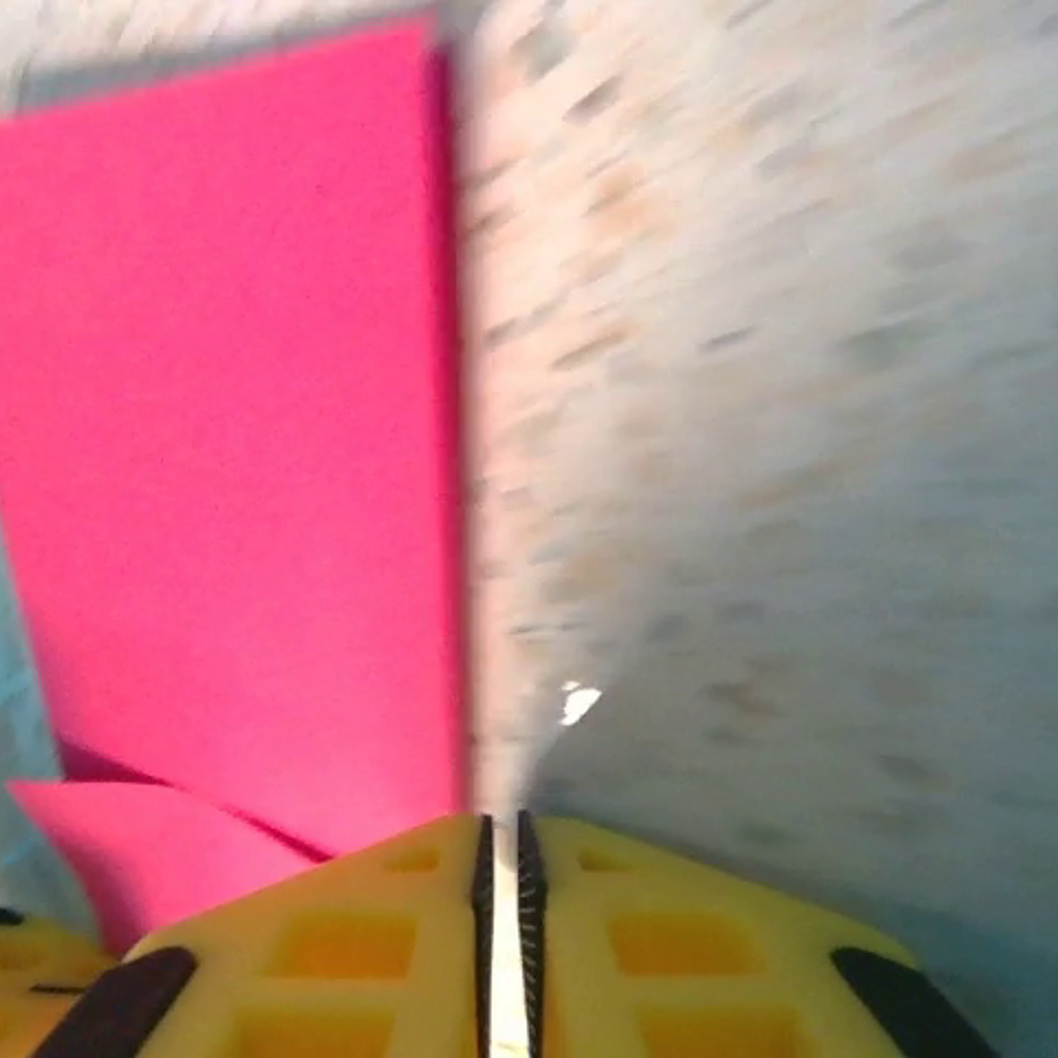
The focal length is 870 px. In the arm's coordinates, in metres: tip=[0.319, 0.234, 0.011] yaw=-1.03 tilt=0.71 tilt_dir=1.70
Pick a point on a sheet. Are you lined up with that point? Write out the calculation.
Sheet: pixel (228, 441)
Spot straight below the gripper: (527, 843)
Error right in the picture ≈ -0.048 m
Error up in the picture ≈ 0.043 m
Picture right, in the arm's axes = (cos(yaw), sin(yaw)) = (cos(-1.03), sin(-1.03)) = (0.515, -0.857)
Picture up, in the arm's axes = (-sin(yaw), cos(yaw)) = (0.857, 0.515)
Move = error right · picture right + error up · picture up = -0.048 · (0.515, -0.857) + 0.043 · (0.857, 0.515) = (0.012, 0.063) m
New position = tip + move = (0.319, 0.234) + (0.012, 0.063) = (0.331, 0.297) m
Length of the move = √(0.012² + 0.063²) = 0.064 m
Lined up (within 0.02 m)? 0.064 ≥ 0.02, so no
